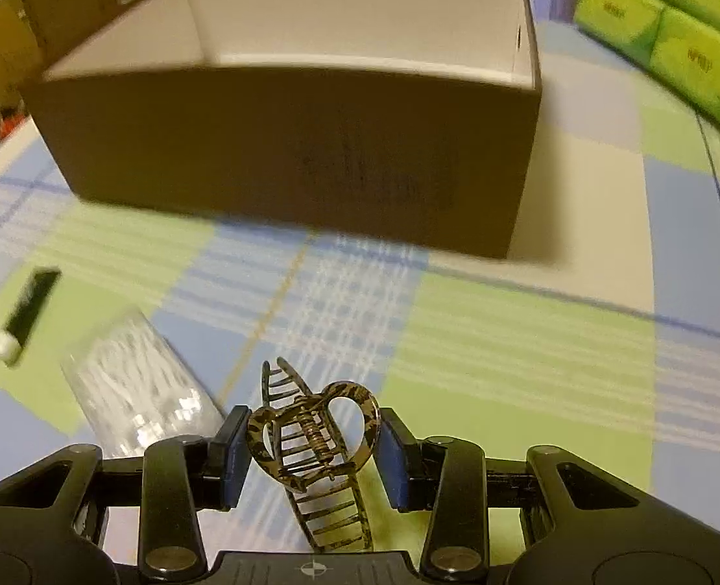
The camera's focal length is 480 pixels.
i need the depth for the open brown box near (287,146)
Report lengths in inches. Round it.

roughly 10 in

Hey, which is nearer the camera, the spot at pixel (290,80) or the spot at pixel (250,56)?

the spot at pixel (290,80)

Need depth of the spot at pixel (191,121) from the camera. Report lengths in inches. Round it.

roughly 10 in

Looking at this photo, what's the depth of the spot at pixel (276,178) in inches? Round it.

roughly 11 in

